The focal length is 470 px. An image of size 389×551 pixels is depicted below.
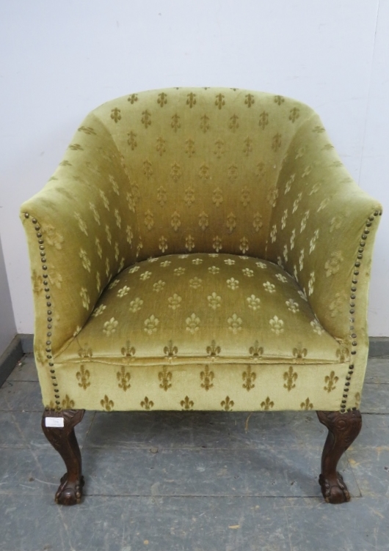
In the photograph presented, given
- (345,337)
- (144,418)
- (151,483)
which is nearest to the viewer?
(345,337)

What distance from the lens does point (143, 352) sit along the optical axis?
3.23 feet

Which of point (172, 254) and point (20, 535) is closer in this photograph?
point (20, 535)

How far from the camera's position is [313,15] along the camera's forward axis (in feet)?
4.42

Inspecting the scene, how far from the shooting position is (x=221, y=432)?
1.36 m

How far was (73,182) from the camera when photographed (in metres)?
1.09

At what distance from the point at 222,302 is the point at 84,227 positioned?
1.13 ft

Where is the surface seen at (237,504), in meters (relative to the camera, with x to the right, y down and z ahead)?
(0.10, 0.55, 1.13)

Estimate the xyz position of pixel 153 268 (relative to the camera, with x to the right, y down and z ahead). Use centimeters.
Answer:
(-10, -2, 122)

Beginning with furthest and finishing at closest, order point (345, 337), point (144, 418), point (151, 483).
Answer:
point (144, 418) > point (151, 483) > point (345, 337)

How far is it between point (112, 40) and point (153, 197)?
18.9 inches

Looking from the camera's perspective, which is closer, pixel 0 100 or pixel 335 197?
pixel 335 197

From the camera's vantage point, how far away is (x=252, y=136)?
1325 millimetres

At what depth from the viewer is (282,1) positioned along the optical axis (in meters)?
1.34

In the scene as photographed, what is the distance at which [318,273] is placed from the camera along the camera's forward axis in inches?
40.1

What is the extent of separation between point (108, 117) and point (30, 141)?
13.4 inches

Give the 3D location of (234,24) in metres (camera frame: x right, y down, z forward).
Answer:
(0.11, -0.72, 1.36)

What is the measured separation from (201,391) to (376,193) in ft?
3.06

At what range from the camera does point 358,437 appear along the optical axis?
1.34 m

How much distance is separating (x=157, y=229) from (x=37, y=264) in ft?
1.57

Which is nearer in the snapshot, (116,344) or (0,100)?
(116,344)

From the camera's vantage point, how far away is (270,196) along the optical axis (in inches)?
52.7

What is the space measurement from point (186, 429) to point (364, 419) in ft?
1.75
